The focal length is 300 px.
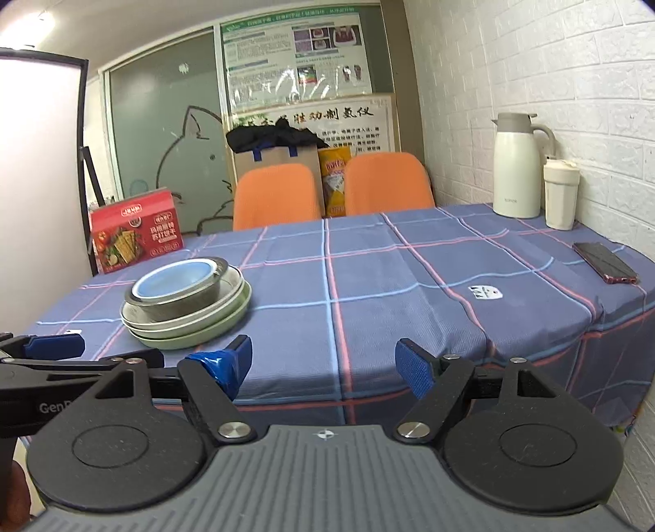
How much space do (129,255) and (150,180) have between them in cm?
129.8

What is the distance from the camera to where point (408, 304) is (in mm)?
349

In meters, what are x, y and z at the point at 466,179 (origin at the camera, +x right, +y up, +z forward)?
(0.566, 0.356, 1.110)

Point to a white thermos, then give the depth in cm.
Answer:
(516, 163), 58.8 cm

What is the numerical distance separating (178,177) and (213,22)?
0.987 meters

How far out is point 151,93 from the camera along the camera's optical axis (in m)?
1.435

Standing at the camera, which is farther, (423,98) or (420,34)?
(423,98)

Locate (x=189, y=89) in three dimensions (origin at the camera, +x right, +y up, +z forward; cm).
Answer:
(-80.7, 104.0, 144.3)

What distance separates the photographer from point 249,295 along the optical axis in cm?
38.3

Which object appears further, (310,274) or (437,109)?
(437,109)

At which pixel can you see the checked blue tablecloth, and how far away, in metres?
[389, 286], 0.398 metres

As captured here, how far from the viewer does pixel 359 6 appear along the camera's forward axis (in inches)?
48.99

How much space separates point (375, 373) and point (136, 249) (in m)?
0.653

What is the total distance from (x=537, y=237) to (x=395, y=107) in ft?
4.172

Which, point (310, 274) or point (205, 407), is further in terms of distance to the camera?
point (310, 274)

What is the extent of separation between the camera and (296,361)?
0.914 ft

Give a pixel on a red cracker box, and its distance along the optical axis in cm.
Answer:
(135, 229), 63.3 cm

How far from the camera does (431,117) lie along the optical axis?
4.383 feet

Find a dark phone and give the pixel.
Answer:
[606,268]

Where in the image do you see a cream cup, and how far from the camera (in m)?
(561, 194), 0.489 m

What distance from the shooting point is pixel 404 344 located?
130mm

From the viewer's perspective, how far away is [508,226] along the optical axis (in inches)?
22.96
